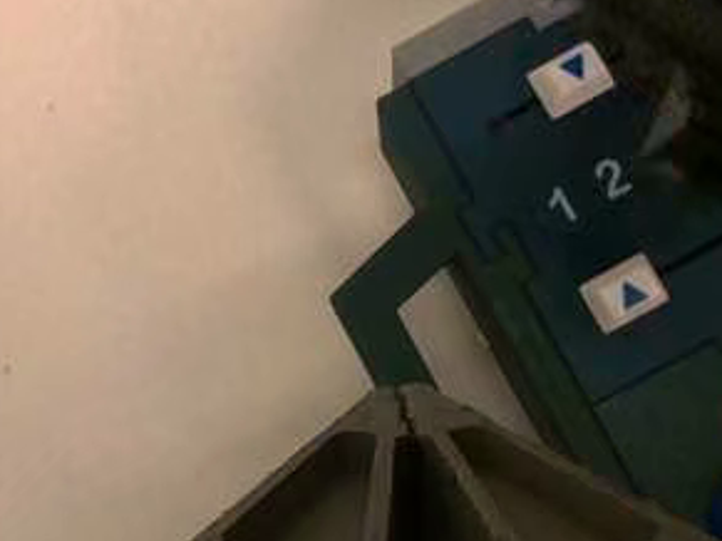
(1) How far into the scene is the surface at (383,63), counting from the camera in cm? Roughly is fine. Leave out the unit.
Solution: 38
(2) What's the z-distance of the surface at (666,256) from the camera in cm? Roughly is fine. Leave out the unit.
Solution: 29
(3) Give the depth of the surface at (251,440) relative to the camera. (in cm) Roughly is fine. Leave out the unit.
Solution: 38
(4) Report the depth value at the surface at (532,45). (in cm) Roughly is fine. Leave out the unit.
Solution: 29
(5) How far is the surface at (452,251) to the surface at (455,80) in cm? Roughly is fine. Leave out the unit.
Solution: 5
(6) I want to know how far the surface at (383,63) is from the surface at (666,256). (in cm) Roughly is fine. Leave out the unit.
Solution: 14
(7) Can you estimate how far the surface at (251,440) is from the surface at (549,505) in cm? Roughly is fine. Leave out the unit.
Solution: 29
